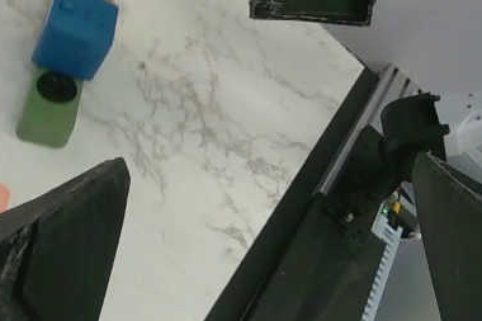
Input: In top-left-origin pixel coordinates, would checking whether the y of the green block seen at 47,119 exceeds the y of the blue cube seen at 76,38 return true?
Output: yes
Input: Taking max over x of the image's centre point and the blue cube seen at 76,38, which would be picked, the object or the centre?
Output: the centre
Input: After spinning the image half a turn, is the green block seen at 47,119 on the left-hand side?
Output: no
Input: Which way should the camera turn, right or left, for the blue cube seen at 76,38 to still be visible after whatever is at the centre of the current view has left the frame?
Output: left
